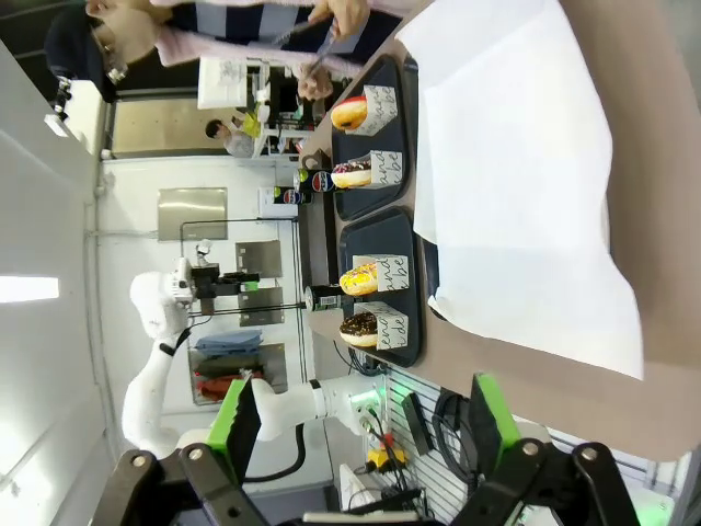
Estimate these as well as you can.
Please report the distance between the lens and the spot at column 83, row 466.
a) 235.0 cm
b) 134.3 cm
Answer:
a
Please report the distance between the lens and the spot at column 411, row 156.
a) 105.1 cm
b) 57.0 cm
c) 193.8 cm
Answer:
b
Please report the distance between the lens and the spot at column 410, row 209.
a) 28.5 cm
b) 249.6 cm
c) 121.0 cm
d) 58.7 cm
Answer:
d
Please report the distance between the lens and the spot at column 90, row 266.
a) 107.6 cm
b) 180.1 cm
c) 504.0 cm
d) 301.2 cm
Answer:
d
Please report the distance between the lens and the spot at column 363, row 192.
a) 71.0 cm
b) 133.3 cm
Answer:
a
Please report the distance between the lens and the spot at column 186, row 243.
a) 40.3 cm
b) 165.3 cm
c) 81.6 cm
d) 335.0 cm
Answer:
d
